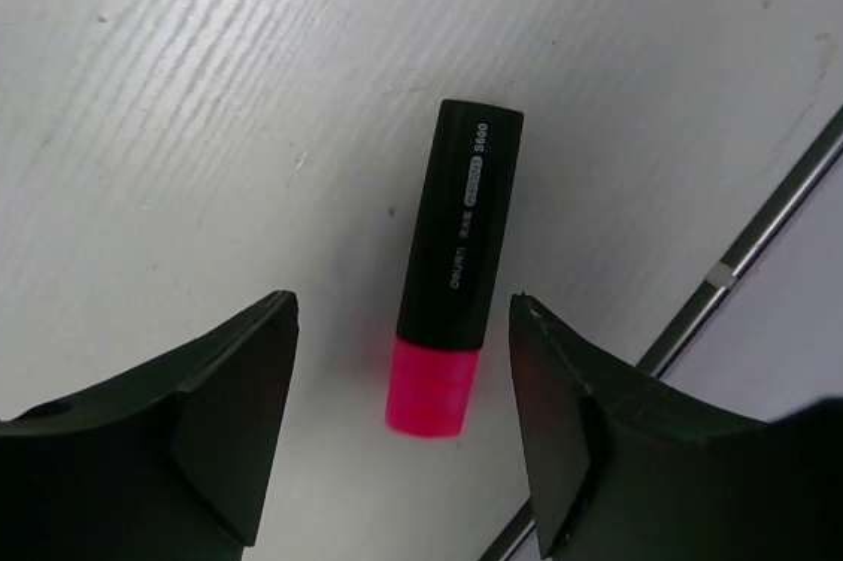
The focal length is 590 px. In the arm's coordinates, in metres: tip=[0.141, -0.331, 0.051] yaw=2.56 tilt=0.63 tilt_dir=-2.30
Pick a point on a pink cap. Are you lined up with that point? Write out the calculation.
Pink cap: at (433, 391)
Spot straight below the gripper: (393, 265)
Gap right in the picture: about 0.011 m
Gap up in the picture: about -0.036 m
Picture right, in the arm's axes = (cos(yaw), sin(yaw)) = (cos(2.56), sin(2.56)) = (-0.836, 0.549)
Picture up, in the arm's axes = (-sin(yaw), cos(yaw)) = (-0.549, -0.836)
Move = gap right * picture right + gap up * picture up = 0.011 * (-0.836, 0.549) + (-0.036) * (-0.549, -0.836) = (0.011, 0.036) m
Goal = tip + move = (0.141, -0.331) + (0.011, 0.036) = (0.152, -0.295) m
Distance to move = sqrt(0.011^2 + 0.036^2) = 0.038 m
Lined up (within 0.02 m)? 0.038 >= 0.02, so no
